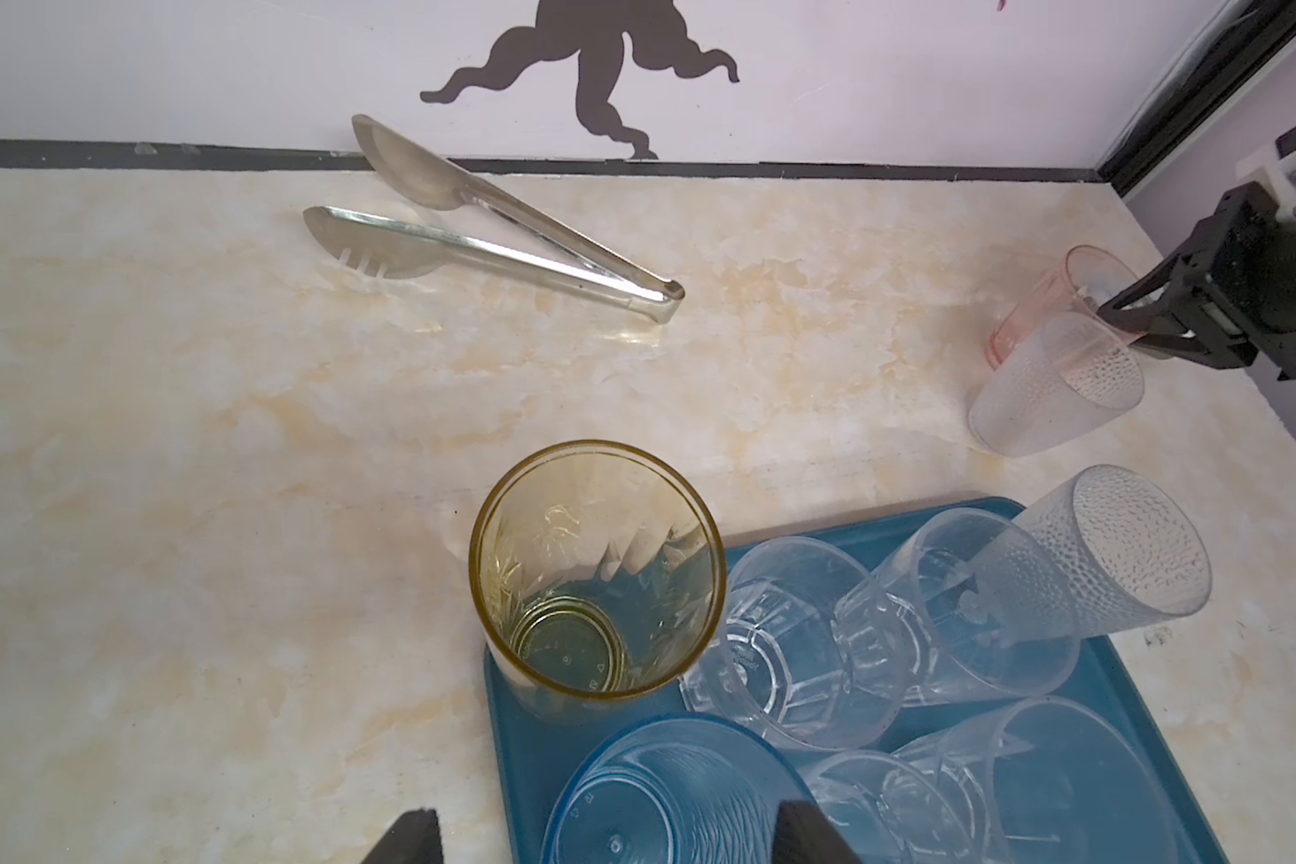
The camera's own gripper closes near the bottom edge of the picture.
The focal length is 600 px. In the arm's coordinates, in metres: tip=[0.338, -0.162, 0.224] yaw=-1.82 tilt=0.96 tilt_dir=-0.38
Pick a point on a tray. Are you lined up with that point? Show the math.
Tray: pixel (537, 748)
Going straight down, the gripper lands at: (520, 839)
Offset right in the image ≈ 0.006 m
Offset up in the image ≈ 0.037 m
Image right, in the arm's axes = (cos(yaw), sin(yaw)) = (cos(-1.82), sin(-1.82)) = (-0.247, -0.969)
Image up, in the arm's axes = (-sin(yaw), cos(yaw)) = (0.969, -0.247)
Move = offset right × image right + offset up × image up = 0.006 × (-0.247, -0.969) + 0.037 × (0.969, -0.247) = (0.034, -0.015) m
Target = tip + move = (0.338, -0.162) + (0.034, -0.015) = (0.372, -0.177) m
Distance to move = √(0.034² + (-0.015)²) = 0.037 m
Lined up (within 0.02 m)? 0.037 ≥ 0.02, so no
